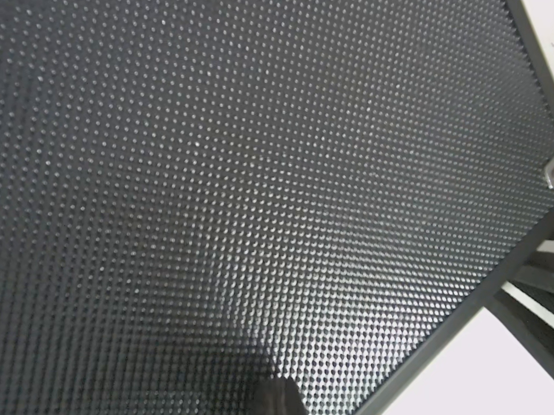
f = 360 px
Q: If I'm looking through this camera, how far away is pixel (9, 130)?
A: It's roughly 2.7 in from the lens.
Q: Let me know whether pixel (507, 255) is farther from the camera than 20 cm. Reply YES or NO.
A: NO
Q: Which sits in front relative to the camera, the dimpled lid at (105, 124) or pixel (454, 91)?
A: The dimpled lid at (105, 124) is in front.
